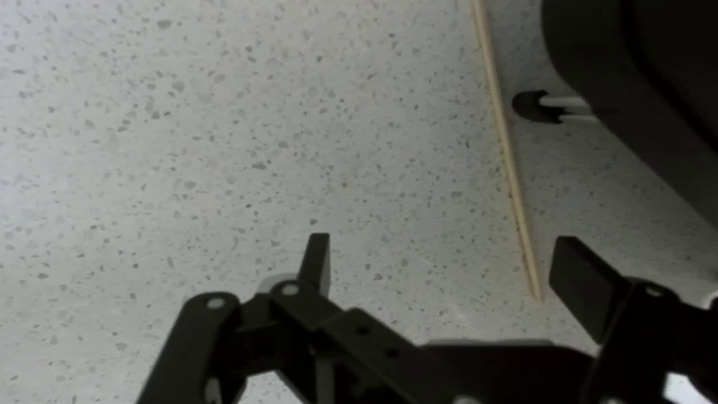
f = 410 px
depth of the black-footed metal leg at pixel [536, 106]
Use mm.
About 178 millimeters.
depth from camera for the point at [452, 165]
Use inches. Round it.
About 8 inches.
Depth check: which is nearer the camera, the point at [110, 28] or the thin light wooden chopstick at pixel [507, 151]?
The point at [110, 28].
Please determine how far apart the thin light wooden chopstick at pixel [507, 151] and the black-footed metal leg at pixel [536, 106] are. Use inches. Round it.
About 1 inch.
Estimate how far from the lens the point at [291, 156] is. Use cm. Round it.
About 18 centimeters.
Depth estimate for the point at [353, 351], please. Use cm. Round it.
About 8 centimeters.
